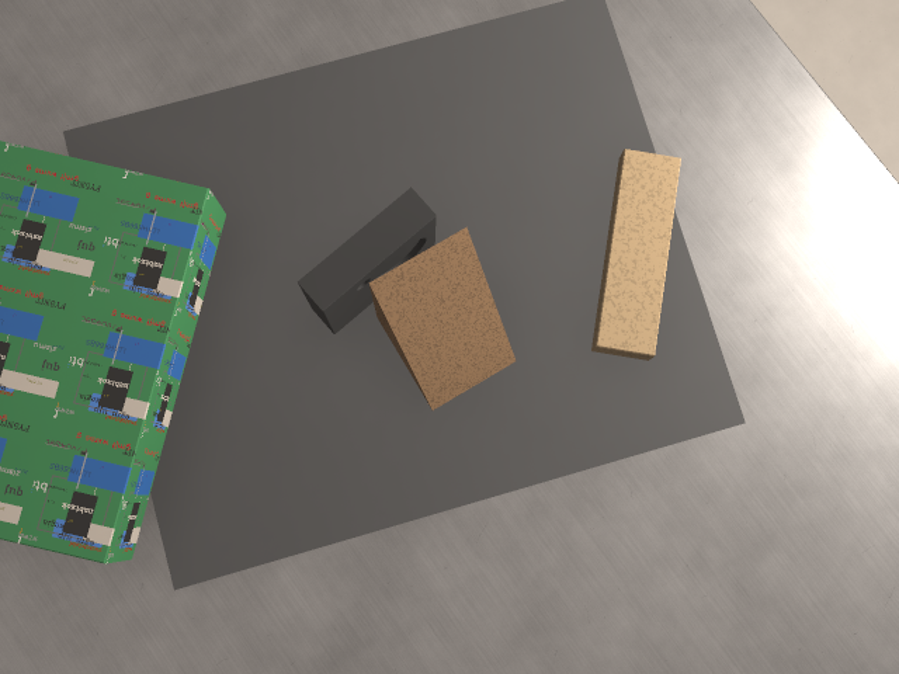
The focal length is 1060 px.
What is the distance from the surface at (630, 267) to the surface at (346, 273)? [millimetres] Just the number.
192

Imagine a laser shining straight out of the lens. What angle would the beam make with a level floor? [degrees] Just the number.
81

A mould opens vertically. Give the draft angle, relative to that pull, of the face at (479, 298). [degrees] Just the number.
34

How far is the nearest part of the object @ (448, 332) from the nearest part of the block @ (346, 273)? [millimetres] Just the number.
10

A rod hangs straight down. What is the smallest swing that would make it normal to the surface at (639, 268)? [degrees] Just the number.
0

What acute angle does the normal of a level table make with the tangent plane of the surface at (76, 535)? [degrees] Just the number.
90

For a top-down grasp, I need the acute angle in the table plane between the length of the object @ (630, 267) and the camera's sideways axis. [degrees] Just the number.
81

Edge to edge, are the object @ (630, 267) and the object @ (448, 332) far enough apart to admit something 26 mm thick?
yep

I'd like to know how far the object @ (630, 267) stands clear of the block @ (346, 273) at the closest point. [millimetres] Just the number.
114

